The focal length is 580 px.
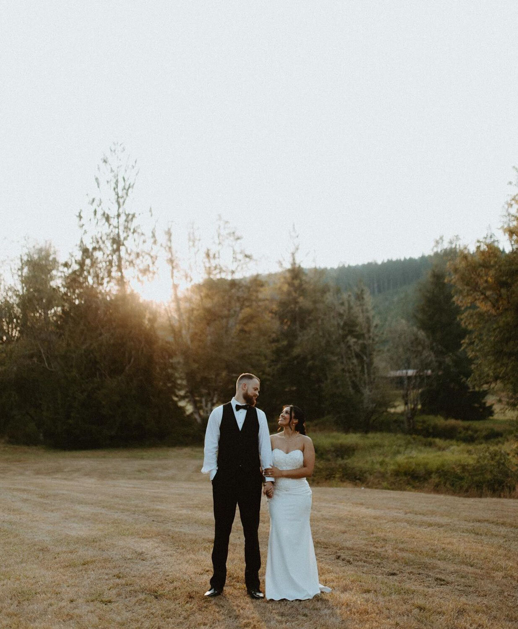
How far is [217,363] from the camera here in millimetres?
30688

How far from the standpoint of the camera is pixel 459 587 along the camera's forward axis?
6.68 m

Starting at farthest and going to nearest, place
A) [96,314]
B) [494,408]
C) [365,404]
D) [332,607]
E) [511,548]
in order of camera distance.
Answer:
[494,408] > [365,404] > [96,314] > [511,548] > [332,607]

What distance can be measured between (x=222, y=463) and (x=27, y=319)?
26914 mm

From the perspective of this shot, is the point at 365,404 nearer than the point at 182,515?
No

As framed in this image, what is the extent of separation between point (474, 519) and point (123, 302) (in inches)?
849

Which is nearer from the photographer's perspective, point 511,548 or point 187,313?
point 511,548

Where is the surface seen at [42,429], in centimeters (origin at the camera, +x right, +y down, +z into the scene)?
(-1084, 576, 2919)

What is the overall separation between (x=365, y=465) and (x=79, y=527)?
1358 cm

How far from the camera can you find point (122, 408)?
92.2 ft

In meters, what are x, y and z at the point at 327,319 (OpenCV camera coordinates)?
(4.60, 0.35, 38.88)

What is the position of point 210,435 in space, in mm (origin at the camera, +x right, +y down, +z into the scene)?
(-514, 1294, 6195)

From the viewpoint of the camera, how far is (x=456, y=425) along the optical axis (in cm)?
3584

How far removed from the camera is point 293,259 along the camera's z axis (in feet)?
141

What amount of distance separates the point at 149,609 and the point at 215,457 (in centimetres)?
161

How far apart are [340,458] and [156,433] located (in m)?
10.7

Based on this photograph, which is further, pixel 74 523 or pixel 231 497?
pixel 74 523

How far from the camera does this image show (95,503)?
12.7 metres

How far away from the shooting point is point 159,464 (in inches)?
936

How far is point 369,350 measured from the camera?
36.7 meters

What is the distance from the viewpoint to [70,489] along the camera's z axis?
15.6 m

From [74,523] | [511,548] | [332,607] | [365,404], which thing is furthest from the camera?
[365,404]

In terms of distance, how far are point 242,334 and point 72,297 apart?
369 inches
